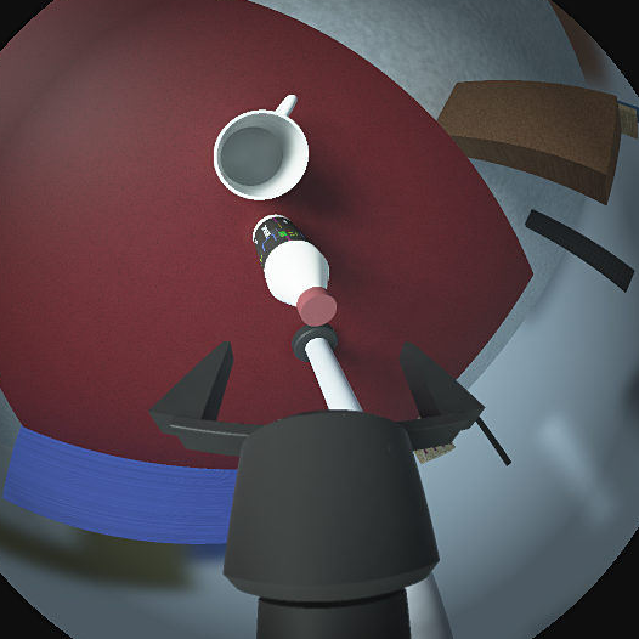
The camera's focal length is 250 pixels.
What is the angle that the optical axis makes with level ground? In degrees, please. 48
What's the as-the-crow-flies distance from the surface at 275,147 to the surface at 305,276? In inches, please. 8
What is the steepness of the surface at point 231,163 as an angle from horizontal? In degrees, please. 0
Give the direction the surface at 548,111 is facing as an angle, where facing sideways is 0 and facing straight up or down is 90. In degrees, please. 0
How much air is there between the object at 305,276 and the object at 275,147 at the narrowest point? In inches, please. 2
